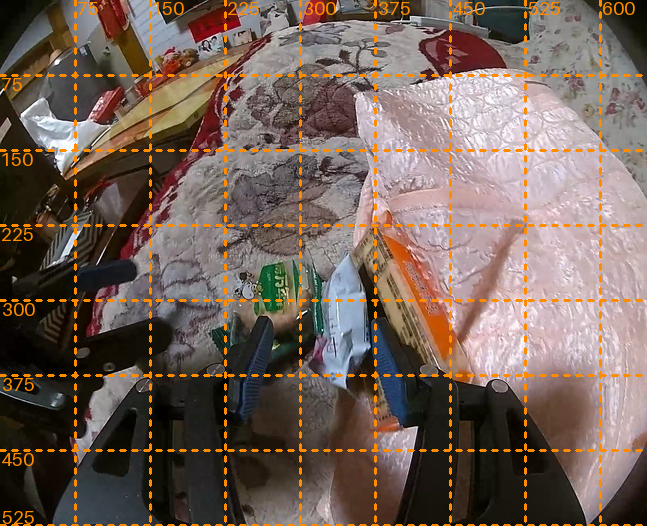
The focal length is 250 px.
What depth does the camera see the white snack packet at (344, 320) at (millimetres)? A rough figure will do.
About 116 millimeters
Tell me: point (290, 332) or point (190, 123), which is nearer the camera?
Point (290, 332)
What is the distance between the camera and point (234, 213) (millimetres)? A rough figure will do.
About 238 millimeters
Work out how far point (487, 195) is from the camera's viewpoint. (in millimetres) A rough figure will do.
About 111 millimeters
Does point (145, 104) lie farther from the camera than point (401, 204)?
Yes
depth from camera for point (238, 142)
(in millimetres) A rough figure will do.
About 331 millimeters
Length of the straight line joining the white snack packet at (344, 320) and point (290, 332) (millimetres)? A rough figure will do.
About 50 millimeters
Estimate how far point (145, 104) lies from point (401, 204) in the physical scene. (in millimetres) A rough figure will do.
About 1276 millimeters
